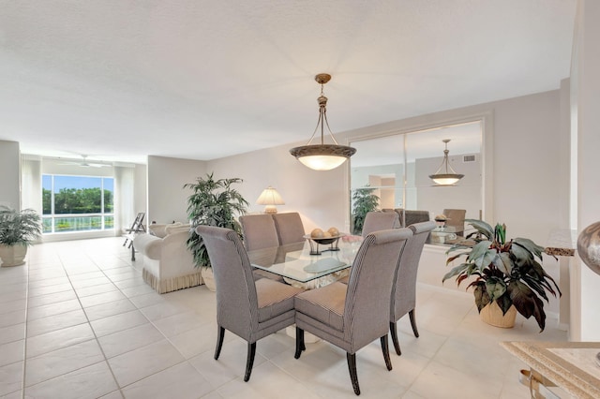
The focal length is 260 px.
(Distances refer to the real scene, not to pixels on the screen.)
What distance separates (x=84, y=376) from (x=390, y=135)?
420cm

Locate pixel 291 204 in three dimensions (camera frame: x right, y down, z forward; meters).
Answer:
(-0.19, 0.11, 5.48)

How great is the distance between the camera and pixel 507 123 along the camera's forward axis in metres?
2.96

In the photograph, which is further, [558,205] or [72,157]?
[72,157]

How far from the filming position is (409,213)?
3.78 m

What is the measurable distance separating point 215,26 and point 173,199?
22.2ft

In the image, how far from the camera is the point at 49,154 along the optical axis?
657cm

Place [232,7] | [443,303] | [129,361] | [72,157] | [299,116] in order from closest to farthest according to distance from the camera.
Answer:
[232,7] < [129,361] < [443,303] < [299,116] < [72,157]

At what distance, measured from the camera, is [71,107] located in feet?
10.3

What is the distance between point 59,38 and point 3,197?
17.2 ft

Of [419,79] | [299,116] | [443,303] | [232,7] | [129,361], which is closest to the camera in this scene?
[232,7]

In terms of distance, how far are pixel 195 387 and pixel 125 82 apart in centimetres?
270

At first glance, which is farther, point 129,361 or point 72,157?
point 72,157

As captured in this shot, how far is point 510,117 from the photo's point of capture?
2.94 meters

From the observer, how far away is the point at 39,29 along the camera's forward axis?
1691mm

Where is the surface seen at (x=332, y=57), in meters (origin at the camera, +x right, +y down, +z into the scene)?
(0.26, -1.13, 2.06)

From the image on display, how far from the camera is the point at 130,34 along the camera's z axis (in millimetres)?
1750

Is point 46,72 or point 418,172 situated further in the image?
point 418,172

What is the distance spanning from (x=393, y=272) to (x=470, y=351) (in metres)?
1.11

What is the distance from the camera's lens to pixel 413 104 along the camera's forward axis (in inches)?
124

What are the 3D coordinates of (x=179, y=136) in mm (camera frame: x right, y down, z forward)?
(-2196, -1154, 4727)

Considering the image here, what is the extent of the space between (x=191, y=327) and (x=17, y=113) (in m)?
3.63

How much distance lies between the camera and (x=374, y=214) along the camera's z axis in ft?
10.7
